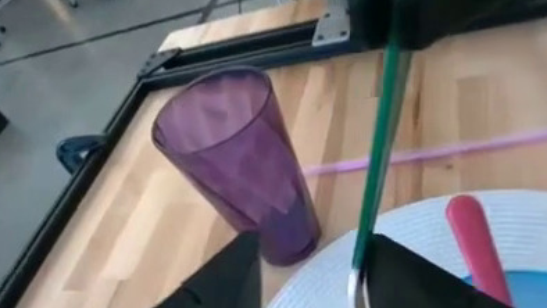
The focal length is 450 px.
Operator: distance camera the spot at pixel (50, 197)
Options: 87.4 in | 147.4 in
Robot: 87.4 in
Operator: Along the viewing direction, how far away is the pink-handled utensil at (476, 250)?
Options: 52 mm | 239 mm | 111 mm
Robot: 239 mm
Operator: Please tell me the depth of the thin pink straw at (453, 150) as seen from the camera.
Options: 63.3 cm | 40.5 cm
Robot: 40.5 cm
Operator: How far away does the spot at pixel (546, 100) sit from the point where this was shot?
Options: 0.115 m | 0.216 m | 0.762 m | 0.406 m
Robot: 0.406 m
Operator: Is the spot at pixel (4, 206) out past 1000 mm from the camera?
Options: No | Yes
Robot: Yes
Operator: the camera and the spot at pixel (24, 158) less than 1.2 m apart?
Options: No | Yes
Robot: No
